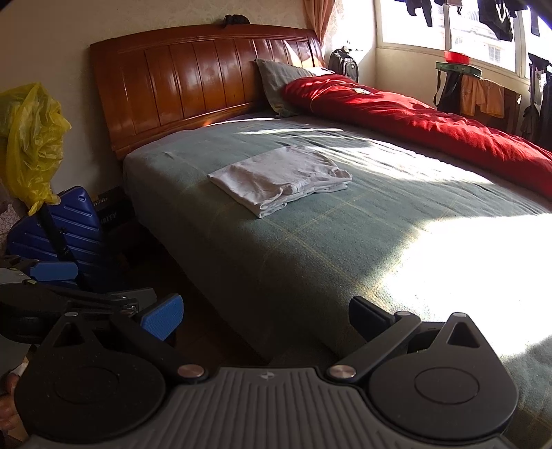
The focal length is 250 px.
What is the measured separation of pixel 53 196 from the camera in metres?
0.45

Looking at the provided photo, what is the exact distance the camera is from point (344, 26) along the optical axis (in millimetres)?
1598

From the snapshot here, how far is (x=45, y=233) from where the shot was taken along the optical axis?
46.7 centimetres

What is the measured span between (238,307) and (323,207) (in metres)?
0.26

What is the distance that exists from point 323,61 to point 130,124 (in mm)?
1489

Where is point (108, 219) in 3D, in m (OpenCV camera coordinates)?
(-0.683, -0.079, 0.965)

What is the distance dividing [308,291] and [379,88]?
2.69 meters

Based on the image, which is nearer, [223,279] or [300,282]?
[300,282]

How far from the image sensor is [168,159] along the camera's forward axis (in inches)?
29.57

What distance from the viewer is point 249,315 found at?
487 mm

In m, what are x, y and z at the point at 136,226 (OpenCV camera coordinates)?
(-0.585, -0.051, 1.054)

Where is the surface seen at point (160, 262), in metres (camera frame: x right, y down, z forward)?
(-0.519, 0.117, 1.179)

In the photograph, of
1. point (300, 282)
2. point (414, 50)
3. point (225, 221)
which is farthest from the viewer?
point (414, 50)

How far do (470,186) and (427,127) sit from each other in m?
0.32

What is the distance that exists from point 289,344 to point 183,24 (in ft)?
4.45

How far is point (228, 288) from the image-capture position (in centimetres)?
51.4

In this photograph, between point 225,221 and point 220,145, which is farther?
point 220,145

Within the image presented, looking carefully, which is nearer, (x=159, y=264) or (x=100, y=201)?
(x=100, y=201)

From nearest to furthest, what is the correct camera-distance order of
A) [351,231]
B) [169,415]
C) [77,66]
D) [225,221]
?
[169,415] → [351,231] → [225,221] → [77,66]

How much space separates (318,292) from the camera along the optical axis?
32.7cm

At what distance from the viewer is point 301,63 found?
1.37 meters

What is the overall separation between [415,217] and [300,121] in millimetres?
813

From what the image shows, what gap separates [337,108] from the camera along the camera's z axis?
38.89 inches
